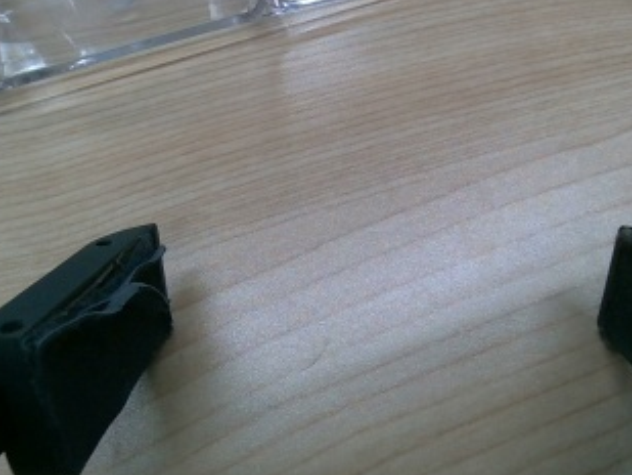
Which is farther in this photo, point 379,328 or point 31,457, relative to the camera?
point 379,328

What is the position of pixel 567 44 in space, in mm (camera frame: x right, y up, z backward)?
(74, 57, -126)

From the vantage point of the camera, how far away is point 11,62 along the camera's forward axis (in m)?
0.132

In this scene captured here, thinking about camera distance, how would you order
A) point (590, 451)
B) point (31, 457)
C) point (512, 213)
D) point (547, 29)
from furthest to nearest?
1. point (547, 29)
2. point (512, 213)
3. point (590, 451)
4. point (31, 457)

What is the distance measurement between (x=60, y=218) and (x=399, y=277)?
8.3cm

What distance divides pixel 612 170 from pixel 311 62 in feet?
0.279

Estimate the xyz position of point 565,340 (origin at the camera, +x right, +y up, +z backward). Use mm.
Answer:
(53, -22, -92)

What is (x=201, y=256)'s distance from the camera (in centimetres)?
10.4

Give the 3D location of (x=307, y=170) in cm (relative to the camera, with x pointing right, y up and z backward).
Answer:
(-0.2, 1.7, -11.2)

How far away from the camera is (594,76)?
0.120 metres

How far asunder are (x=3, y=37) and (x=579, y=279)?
0.568ft

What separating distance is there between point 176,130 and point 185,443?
0.076m

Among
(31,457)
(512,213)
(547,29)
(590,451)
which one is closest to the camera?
(31,457)

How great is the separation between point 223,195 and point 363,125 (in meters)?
0.040

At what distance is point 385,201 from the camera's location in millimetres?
107

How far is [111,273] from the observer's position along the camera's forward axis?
74mm

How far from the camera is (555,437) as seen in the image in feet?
0.277

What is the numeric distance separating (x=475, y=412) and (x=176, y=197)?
0.273 feet

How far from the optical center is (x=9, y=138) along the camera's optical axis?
0.121 meters

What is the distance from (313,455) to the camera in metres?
0.086

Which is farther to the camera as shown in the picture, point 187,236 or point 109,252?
point 187,236

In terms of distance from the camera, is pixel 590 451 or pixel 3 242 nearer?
pixel 590 451

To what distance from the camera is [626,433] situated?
0.275 ft
